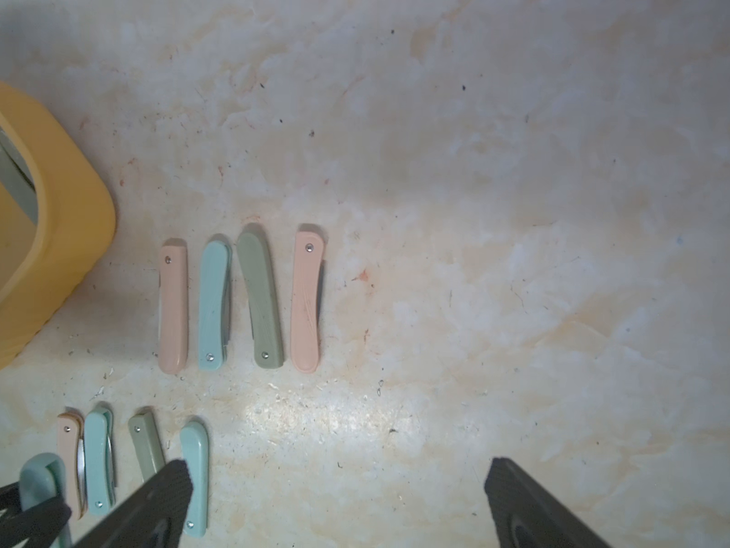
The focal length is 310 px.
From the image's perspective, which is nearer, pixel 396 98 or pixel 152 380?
pixel 396 98

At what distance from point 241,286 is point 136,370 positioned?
12.2 cm

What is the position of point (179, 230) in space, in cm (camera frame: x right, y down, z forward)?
(-15.0, -3.2, 23.8)

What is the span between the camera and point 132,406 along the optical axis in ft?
0.826

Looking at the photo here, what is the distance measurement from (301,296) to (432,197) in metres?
0.115

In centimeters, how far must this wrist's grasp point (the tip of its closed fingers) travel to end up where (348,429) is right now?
15.7

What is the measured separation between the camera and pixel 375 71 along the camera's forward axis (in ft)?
0.722

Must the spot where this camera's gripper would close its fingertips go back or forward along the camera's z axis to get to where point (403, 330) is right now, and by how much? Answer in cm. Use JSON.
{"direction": "forward", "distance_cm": 13.7}

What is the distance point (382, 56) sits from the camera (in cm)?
21.9

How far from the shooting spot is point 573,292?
0.717 ft

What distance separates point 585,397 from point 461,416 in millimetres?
84

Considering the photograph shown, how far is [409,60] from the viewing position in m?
0.218

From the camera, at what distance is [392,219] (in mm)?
225

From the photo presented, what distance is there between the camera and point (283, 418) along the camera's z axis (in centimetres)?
24.1

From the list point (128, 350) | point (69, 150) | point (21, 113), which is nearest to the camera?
point (21, 113)

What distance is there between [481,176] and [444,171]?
2.5cm

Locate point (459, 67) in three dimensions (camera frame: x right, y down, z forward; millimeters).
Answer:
(62, -127, 216)

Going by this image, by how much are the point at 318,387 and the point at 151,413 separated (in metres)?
0.154

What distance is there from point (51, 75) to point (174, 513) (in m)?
0.335

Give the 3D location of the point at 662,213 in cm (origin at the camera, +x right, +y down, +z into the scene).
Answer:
(18.8, -3.5, 21.2)

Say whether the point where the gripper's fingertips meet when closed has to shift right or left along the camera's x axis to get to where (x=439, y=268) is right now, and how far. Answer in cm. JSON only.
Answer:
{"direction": "right", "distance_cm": 5.9}

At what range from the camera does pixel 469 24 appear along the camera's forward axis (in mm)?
214

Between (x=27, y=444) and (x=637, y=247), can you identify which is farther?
(x=27, y=444)

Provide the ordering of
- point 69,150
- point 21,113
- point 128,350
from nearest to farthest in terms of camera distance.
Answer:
point 21,113 → point 69,150 → point 128,350

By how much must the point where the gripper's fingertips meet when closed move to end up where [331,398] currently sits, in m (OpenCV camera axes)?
(-0.020, 0.037, 0.145)

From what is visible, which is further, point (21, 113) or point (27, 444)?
point (27, 444)

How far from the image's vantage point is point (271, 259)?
23.4 cm
